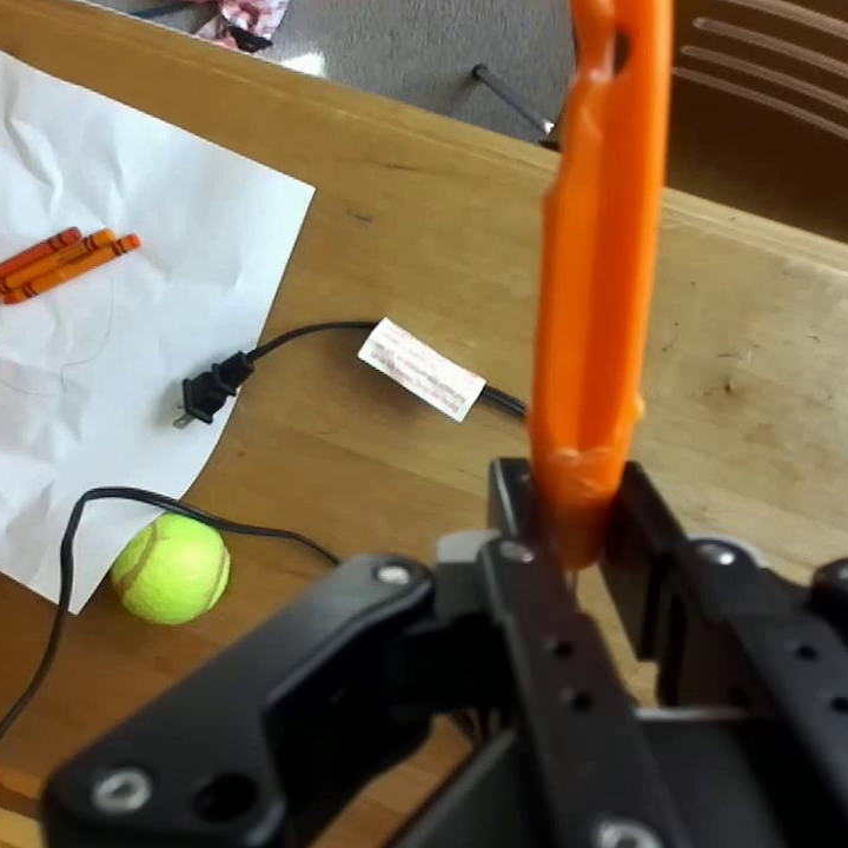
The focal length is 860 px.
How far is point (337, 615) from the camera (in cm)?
11.0
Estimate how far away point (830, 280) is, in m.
0.450
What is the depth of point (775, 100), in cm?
64.1
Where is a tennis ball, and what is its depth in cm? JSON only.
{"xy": [171, 569], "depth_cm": 46.2}
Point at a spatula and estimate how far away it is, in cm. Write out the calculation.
Position in the image: (602, 258)
Endpoints: (541, 277), (651, 288)
Span in the image = √((651 − 541)² + (288 − 277)²) = 111 px
Actual span ≈ 1.7 cm
Distance from the camera = focal length × actual span ÷ span in the image = 860 × 1.7 ÷ 111 = 13.2 cm
